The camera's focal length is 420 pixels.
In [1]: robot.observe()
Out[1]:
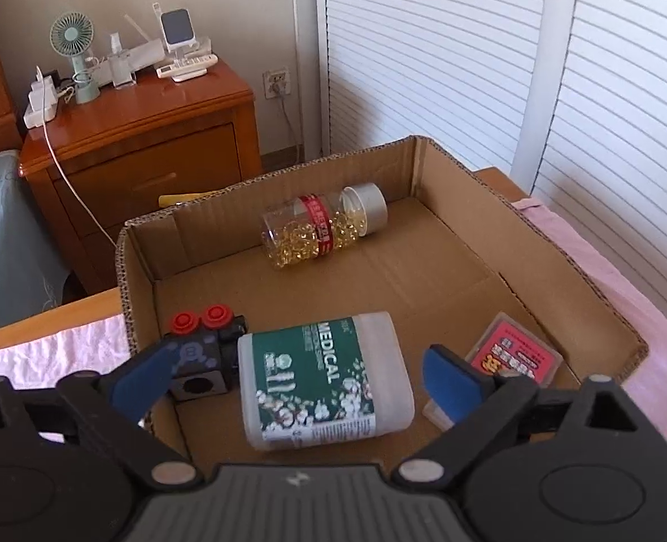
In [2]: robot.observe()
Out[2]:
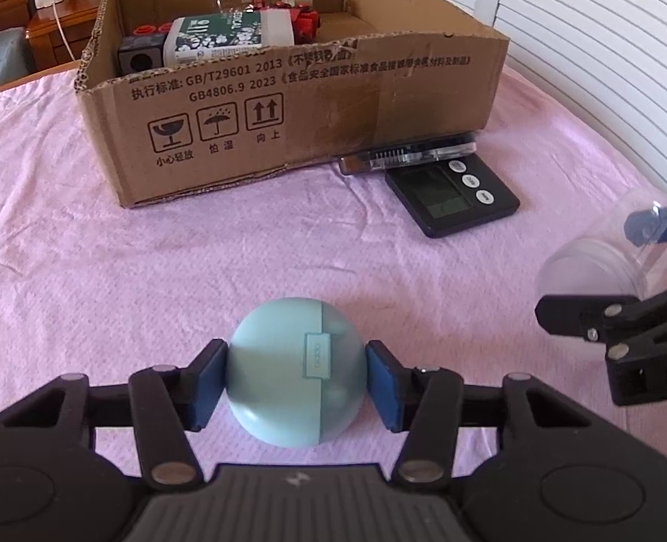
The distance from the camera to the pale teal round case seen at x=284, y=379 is 13.5cm.
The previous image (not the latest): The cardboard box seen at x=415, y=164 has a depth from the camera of 35.6cm.
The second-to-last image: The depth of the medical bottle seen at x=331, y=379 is 20.4cm.
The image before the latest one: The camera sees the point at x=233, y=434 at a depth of 22.6cm.
